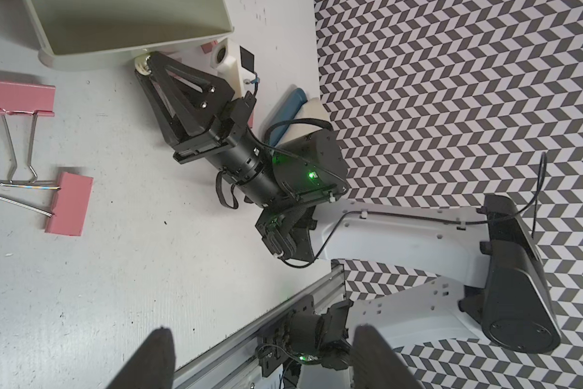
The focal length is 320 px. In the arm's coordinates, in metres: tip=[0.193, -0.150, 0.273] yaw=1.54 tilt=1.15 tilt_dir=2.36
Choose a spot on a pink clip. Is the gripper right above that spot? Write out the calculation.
Pink clip: pixel (3, 96)
Spot straight below the gripper: (247, 334)
Offset right in the image ≈ 0.007 m, ignoring height (the point only appears left of the landing spot because of the viewpoint)
Offset up in the image ≈ 0.130 m
Image right, in the arm's axes = (cos(yaw), sin(yaw)) = (cos(1.54), sin(1.54)) = (0.031, 1.000)
Image up, in the arm's axes = (-sin(yaw), cos(yaw)) = (-1.000, 0.031)
Move = offset right * image right + offset up * image up = 0.007 * (0.031, 1.000) + 0.130 * (-1.000, 0.031) = (-0.130, 0.011) m
New position = tip + move = (0.193, -0.150) + (-0.130, 0.011) = (0.063, -0.139) m
Distance to move = sqrt((-0.130)^2 + 0.011^2) = 0.130 m
Lined up (within 0.02 m)? 0.130 >= 0.02, so no
